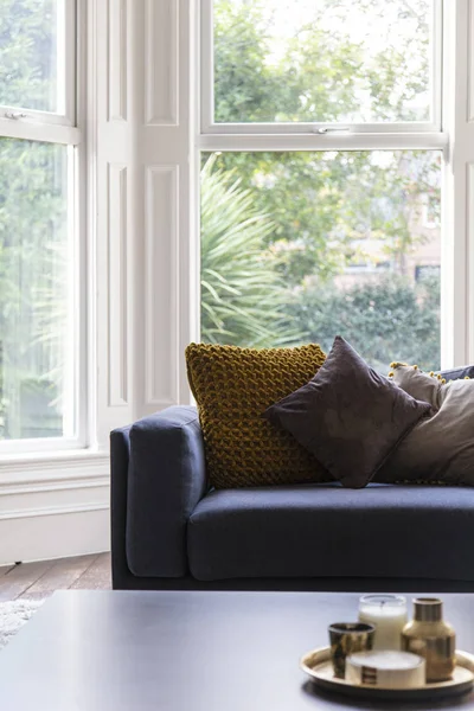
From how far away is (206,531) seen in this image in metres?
2.70

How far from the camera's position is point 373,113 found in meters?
4.98

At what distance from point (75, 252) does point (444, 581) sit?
2.60 m

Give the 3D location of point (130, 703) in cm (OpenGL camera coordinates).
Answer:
(-14, -47, -140)

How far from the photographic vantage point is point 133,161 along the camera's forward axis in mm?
4801

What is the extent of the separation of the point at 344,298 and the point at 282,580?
2514 mm

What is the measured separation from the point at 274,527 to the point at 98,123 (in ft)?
8.43

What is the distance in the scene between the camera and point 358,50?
5000mm

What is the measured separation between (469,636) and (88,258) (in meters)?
3.34

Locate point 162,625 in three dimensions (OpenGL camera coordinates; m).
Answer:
(-0.12, -0.45, -1.75)

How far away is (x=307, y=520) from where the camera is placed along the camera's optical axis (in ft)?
8.84

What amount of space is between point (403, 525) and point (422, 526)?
0.16 feet

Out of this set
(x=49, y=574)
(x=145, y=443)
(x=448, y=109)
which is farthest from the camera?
(x=448, y=109)

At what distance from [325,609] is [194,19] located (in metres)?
3.65

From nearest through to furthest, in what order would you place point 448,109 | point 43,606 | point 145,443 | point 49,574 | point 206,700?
point 206,700
point 43,606
point 145,443
point 49,574
point 448,109

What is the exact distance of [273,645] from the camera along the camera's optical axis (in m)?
1.65

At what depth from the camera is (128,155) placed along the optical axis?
4.77 m

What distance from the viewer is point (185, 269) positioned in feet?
15.8

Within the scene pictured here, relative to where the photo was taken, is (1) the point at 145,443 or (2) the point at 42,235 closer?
(1) the point at 145,443

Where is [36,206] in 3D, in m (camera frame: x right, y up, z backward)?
(-0.88, 0.65, -4.57)

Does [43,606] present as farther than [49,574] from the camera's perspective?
No

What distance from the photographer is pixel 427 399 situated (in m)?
3.29

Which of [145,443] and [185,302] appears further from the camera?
[185,302]
